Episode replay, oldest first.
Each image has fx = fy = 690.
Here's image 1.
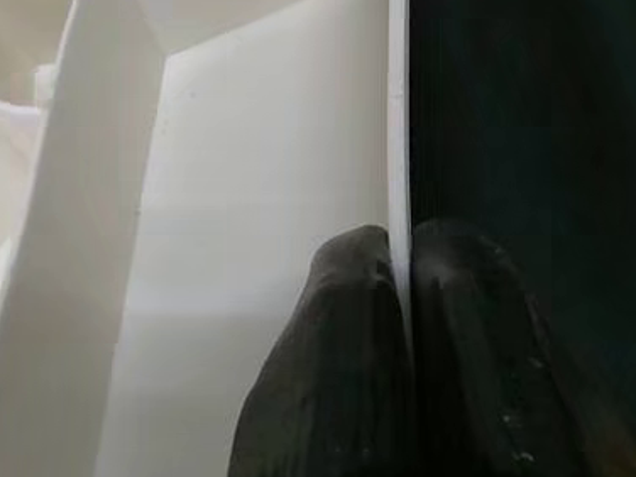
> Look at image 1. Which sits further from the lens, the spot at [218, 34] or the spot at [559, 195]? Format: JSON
{"estimate": "spot at [218, 34]"}
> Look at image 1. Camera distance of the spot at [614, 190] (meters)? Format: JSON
{"estimate_m": 0.135}
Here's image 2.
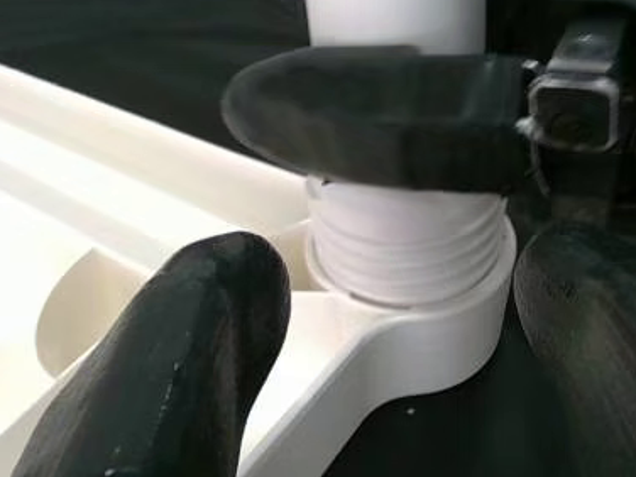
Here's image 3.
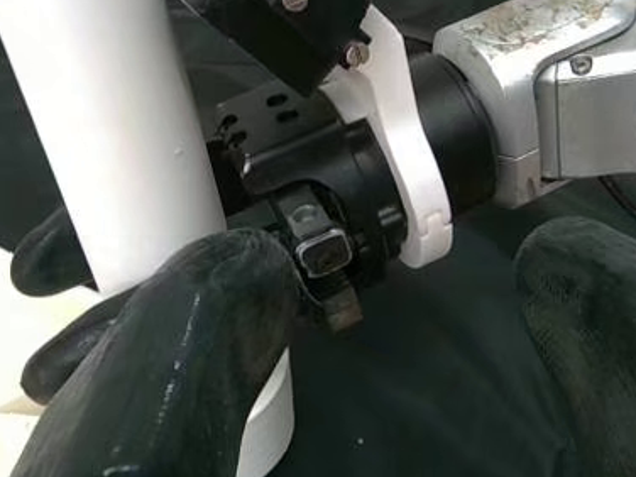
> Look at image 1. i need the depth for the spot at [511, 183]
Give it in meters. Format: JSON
{"estimate_m": 0.137}
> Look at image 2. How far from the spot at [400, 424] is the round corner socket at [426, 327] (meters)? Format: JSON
{"estimate_m": 0.031}
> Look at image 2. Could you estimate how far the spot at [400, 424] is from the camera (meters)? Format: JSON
{"estimate_m": 0.187}
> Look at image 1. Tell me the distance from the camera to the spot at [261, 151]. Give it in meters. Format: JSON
{"estimate_m": 0.149}
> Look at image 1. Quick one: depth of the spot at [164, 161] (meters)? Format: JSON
{"estimate_m": 0.153}
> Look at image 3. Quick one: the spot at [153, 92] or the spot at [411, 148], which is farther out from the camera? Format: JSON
{"estimate": "spot at [411, 148]"}
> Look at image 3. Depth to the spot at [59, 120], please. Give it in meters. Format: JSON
{"estimate_m": 0.161}
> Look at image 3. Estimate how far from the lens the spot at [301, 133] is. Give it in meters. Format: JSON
{"estimate_m": 0.191}
